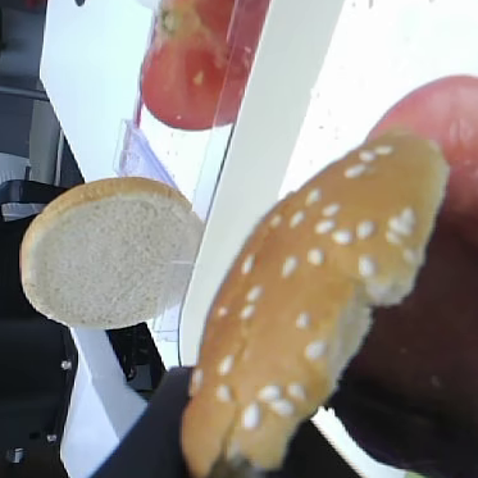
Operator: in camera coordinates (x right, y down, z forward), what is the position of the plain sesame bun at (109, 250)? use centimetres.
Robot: (-5.3, 0.3, 28.2)
